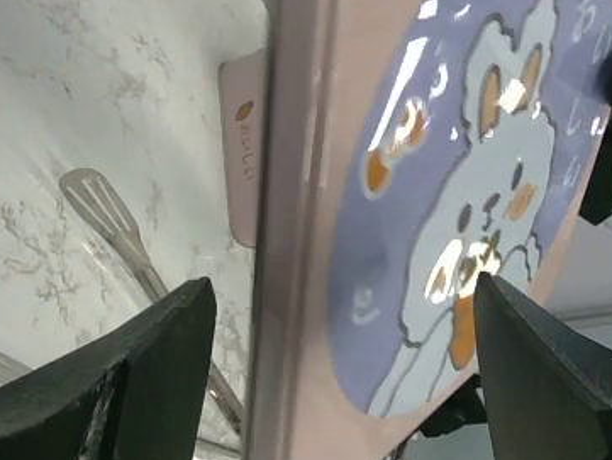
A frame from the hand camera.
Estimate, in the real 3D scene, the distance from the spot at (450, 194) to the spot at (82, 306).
0.343 metres
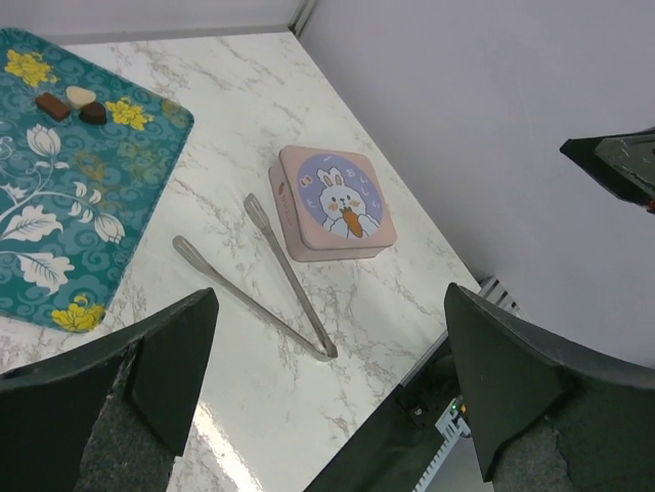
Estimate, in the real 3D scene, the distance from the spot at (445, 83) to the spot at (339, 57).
0.266 metres
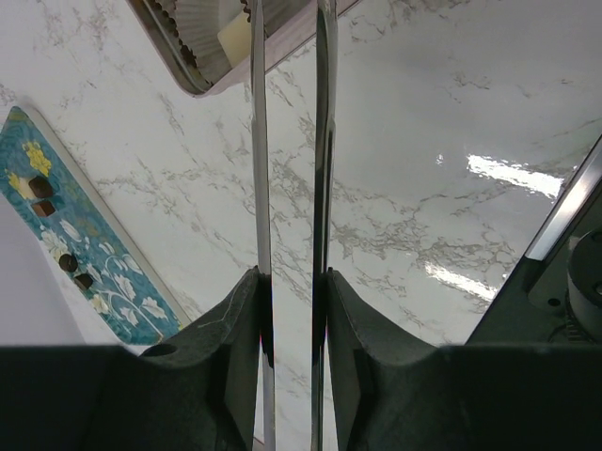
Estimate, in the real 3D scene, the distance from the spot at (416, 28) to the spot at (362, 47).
0.032 metres
